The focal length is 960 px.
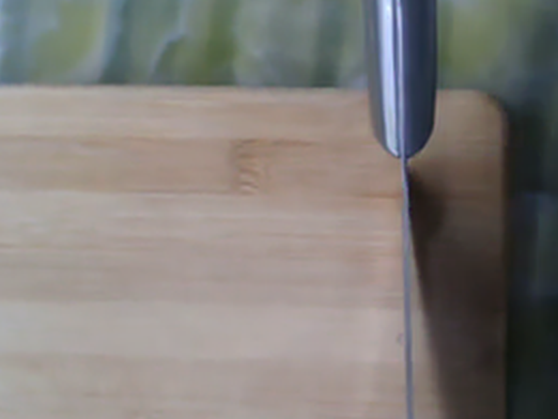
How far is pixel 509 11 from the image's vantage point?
347 millimetres

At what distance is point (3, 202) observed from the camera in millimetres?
374

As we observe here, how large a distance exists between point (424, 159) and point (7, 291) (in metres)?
0.161

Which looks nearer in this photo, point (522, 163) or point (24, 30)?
point (522, 163)

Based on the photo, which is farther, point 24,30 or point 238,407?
point 24,30

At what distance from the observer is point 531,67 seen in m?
0.346

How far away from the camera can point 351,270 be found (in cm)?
34.7

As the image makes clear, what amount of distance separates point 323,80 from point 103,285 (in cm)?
11.1

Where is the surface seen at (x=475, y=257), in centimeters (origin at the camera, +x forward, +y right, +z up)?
(33.8, 7.0, -1.7)

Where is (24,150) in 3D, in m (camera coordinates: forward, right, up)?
(0.372, -0.091, 0.021)

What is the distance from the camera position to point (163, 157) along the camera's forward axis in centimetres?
36.0

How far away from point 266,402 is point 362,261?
0.063 metres

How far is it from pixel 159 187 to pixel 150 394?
7.7 cm

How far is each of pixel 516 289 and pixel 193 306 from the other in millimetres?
119

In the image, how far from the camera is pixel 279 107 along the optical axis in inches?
13.79

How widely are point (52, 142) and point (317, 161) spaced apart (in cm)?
9.7

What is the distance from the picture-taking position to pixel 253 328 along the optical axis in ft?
1.169

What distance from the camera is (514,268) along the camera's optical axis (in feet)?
1.149

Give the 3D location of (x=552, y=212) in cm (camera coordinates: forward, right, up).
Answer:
(34.6, 10.0, -0.1)

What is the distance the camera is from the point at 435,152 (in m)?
0.339

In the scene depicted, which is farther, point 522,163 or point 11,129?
point 11,129
